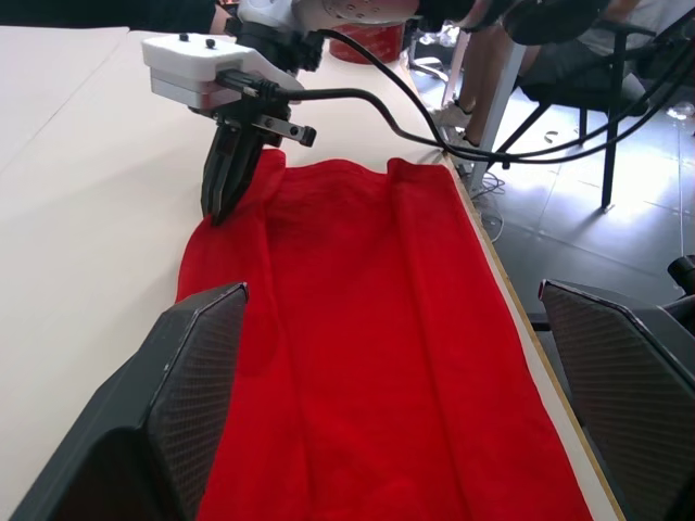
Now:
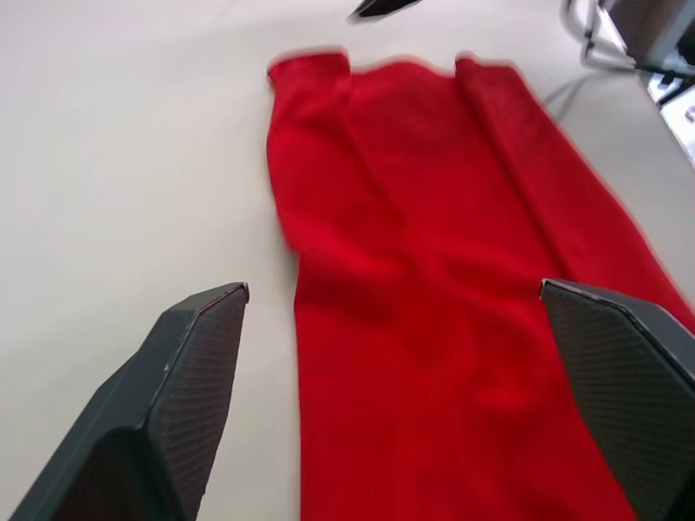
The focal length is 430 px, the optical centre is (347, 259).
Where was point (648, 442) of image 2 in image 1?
on the gripper
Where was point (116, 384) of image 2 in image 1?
on the gripper
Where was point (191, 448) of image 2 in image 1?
on the gripper
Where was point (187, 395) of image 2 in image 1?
on the gripper
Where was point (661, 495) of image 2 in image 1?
on the gripper
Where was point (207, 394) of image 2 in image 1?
on the gripper
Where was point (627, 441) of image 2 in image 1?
on the gripper
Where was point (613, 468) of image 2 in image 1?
on the gripper
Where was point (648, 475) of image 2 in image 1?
on the gripper
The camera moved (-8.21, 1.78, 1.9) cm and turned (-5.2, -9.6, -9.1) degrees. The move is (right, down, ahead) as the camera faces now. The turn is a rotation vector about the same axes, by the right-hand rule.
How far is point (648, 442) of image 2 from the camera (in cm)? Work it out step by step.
Match in image 1: it moves with the camera, so can't triangulate
Estimated depth ≈ 6.5 cm
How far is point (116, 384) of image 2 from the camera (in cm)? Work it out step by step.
Match in image 1: it moves with the camera, so can't triangulate
Estimated depth ≈ 6.2 cm
